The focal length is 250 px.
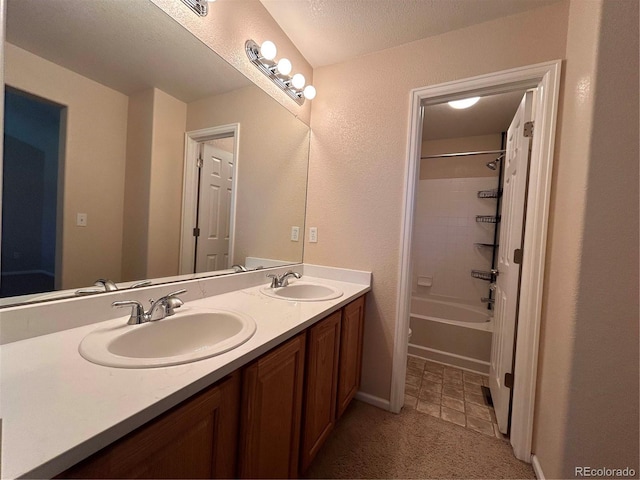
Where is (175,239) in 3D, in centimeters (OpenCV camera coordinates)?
(-65, 0, 113)

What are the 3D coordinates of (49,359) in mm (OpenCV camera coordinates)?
(-644, 285, 604)

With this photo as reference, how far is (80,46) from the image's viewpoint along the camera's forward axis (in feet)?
2.63

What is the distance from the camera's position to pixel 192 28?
1095 millimetres

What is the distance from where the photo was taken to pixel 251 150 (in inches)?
61.1

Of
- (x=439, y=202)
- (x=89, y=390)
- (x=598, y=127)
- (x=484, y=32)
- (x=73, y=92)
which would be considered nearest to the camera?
(x=89, y=390)

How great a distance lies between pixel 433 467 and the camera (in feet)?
4.03

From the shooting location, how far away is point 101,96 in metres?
0.85

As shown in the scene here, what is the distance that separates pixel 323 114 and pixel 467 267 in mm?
2277

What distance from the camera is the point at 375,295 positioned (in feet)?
5.44

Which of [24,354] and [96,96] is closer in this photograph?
[24,354]

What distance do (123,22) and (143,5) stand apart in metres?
0.11

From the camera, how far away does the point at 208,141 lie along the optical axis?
125 centimetres

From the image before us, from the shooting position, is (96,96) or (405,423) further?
(405,423)

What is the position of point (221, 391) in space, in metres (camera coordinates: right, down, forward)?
(-0.25, 0.39, 0.65)

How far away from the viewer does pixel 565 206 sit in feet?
3.64

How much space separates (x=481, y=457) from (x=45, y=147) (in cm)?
222

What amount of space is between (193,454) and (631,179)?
158cm

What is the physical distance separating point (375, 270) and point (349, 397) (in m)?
0.77

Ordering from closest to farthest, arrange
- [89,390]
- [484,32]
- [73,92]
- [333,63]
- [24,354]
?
[89,390], [24,354], [73,92], [484,32], [333,63]

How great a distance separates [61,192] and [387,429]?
72.4 inches

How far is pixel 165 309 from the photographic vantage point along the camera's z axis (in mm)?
905

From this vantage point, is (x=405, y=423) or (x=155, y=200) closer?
(x=155, y=200)
